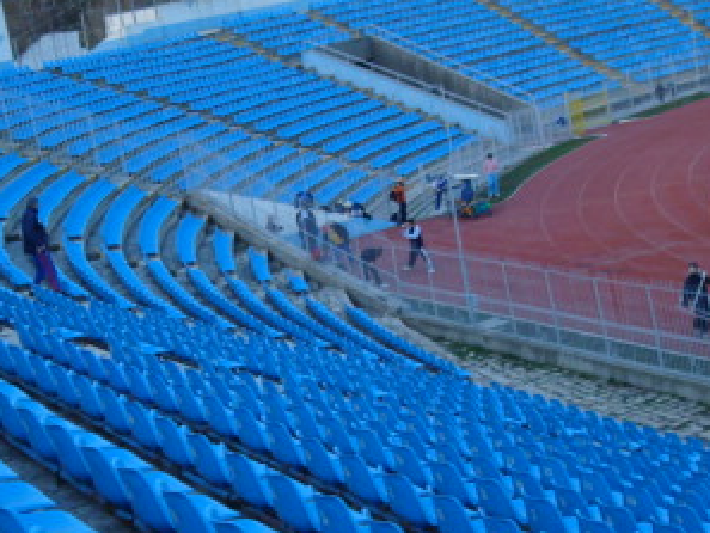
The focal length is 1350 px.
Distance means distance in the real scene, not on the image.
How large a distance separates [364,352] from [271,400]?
7.12 meters

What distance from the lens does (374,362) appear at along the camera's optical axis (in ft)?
60.8

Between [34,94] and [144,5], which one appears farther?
[144,5]

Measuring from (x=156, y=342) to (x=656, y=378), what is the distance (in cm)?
741

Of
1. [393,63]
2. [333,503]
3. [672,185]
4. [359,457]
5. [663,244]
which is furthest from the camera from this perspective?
[393,63]

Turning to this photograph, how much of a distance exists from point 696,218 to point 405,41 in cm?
1957

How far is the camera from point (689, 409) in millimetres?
18497

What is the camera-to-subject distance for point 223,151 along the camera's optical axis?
111 ft

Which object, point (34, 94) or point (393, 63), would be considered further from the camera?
point (393, 63)

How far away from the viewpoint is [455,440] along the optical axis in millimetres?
12601

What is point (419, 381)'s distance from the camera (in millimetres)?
16856

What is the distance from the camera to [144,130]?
3557cm

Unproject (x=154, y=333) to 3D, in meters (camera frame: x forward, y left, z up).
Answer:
(16.99, 2.54, -0.85)

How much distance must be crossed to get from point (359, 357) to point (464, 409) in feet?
14.8

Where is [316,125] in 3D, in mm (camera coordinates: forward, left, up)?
(39099, 1110, 4079)

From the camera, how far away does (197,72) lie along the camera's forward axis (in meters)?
41.6

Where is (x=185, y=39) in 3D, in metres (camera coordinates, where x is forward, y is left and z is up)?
(45.26, 5.69, 7.60)

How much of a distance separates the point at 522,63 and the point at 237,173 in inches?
698

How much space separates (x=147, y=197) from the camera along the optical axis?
30603 millimetres

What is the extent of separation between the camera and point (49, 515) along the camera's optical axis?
24.3 feet

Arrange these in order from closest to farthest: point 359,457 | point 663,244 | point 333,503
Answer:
point 333,503 → point 359,457 → point 663,244

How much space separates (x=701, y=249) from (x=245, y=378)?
50.0 ft

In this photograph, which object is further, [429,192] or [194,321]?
[429,192]
